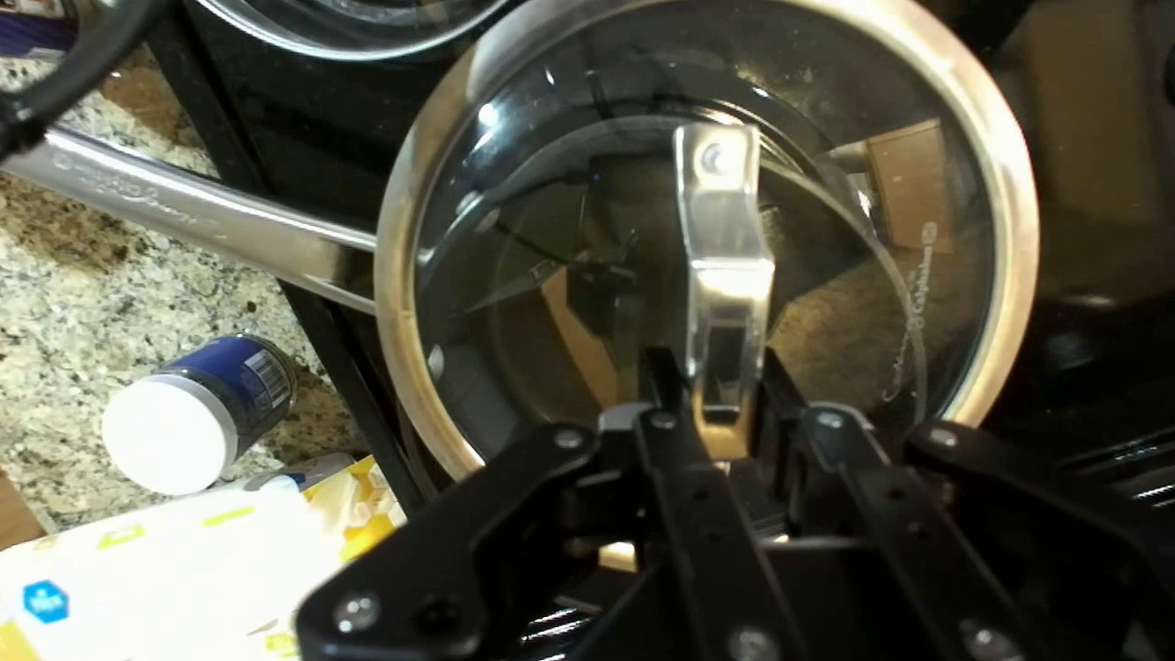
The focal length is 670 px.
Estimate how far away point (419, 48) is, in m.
0.281
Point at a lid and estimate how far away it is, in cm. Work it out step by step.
Pixel: (169, 430)
Edge pixels: (123, 389), (214, 480)
Size in pixels = √((214 - 123)² + (480 - 389)²) = 129 px
True size ≈ 6.4 cm
Depth = focal length × true size / size in pixels = 670 × 6.4 / 129 = 33.2 cm
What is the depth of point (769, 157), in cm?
18.4
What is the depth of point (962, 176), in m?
0.179
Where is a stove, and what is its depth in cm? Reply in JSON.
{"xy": [299, 117], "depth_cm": 32.4}
